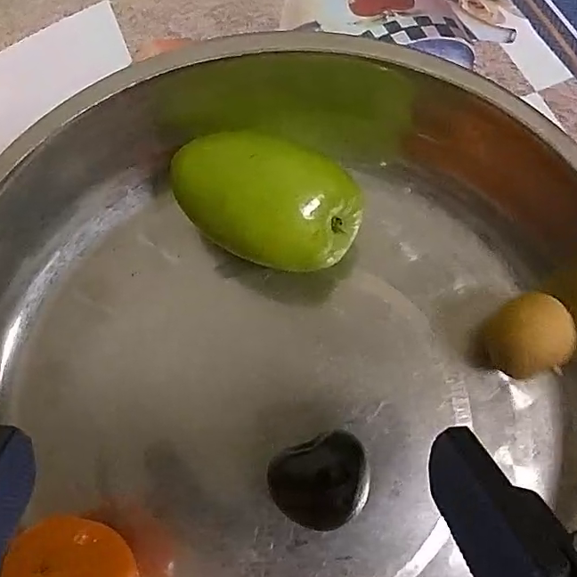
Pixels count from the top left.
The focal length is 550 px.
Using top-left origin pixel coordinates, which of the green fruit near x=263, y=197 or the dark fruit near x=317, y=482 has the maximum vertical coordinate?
the dark fruit

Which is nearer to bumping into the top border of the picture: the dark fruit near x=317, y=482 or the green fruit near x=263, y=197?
the green fruit

